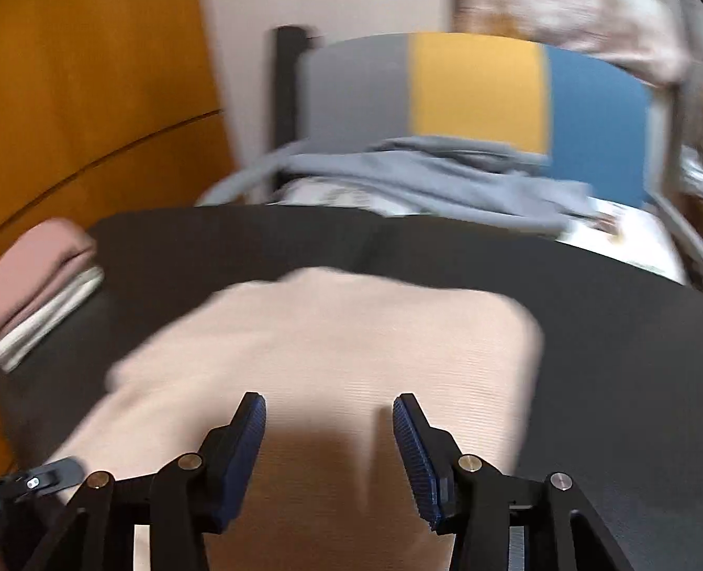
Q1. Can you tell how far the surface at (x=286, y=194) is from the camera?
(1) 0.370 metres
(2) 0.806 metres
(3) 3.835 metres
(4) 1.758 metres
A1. 2

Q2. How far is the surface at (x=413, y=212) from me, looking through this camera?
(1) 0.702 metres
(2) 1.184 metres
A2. 1

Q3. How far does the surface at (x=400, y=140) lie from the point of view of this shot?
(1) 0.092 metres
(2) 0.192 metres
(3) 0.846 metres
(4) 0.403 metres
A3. 3

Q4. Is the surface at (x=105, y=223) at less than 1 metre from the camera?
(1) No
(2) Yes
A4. 2

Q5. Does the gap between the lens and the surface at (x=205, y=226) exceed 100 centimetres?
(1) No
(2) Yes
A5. 1

